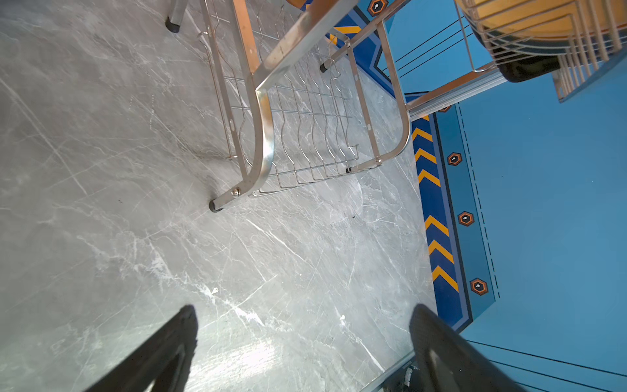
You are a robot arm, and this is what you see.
Q1. gripper axis vs the dish rack at (279, 71): inside 47 mm?
[A] No
[B] Yes
A1. A

Q2. Estimate how far from the lens the dish rack at (279, 71) is.
[A] 72 mm
[B] 157 mm
[C] 49 mm
[D] 106 mm
A2. B

